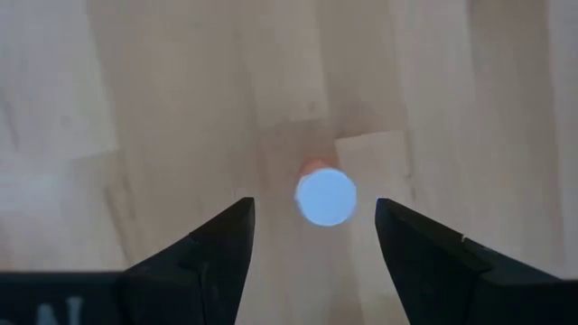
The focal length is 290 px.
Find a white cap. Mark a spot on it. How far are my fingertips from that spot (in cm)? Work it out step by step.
Where the fingertips would meet: at (317, 212), depth ≈ 10.9 cm
White cap: at (326, 195), depth ≈ 13.3 cm
Ahead = object depth - fingertip depth = 13.3 - 10.9 = 2.4 cm
Right of the fingertips ≈ 0.6 cm
Down from the fingertips ≈ -0.4 cm
Total distance = sqrt(ahead^2 + right^2 + down^2) = sqrt(2.4^2 + 0.6^2 + (-0.4)^2) = 2.5 cm
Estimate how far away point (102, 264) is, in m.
0.204
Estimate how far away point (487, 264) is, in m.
0.059
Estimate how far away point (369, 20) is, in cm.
18.2
